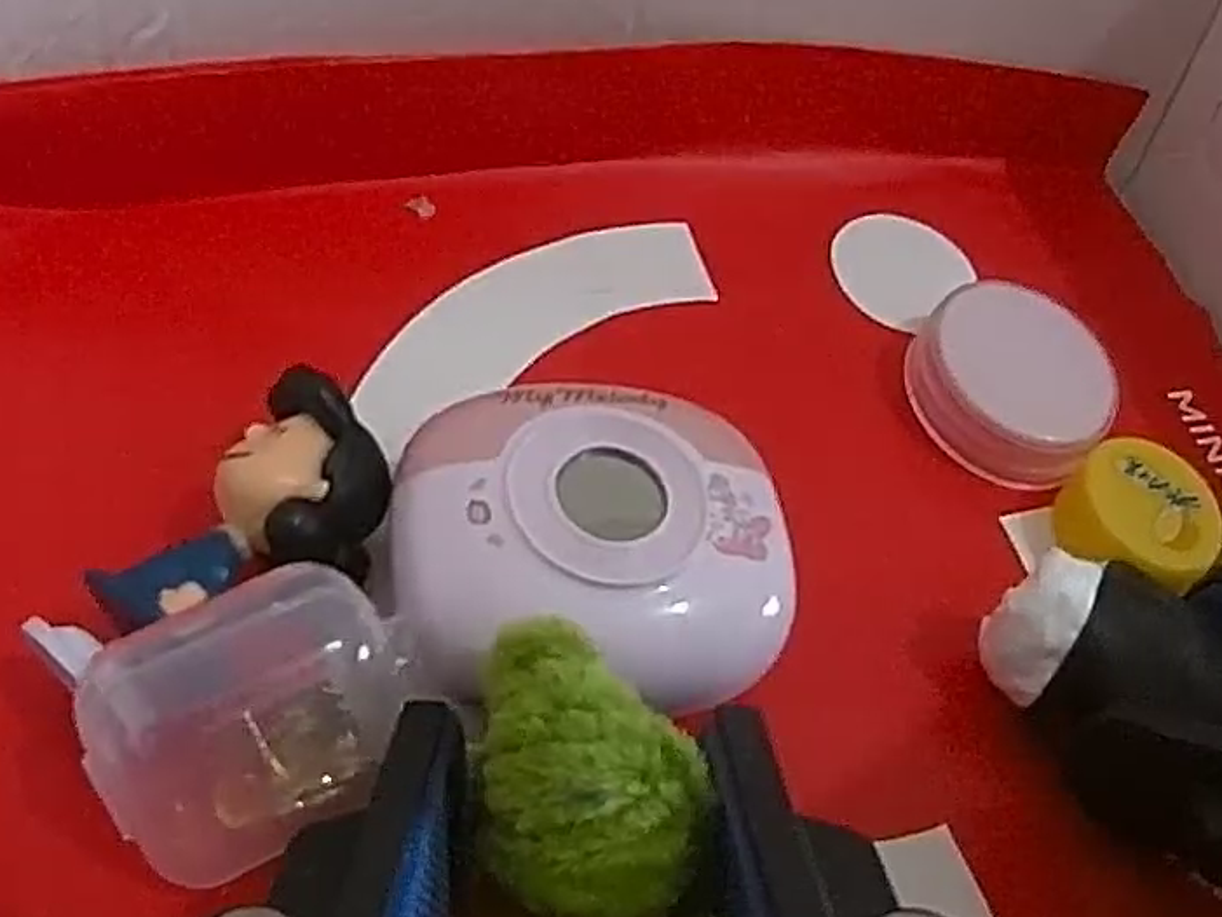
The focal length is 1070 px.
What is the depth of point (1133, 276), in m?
0.217
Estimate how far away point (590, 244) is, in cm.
19.1
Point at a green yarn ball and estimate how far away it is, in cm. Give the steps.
Pixel: (591, 787)
Edges: (479, 777), (710, 792)
Size in the image = √((710 - 479)² + (792 - 777)²) = 231 px
Physical size ≈ 2.3 cm
Depth = focal length · physical size / size in the image = 1070 · 2.3 / 231 = 10.7 cm
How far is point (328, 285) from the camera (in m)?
0.174
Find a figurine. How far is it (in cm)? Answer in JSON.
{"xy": [300, 489], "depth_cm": 12.8}
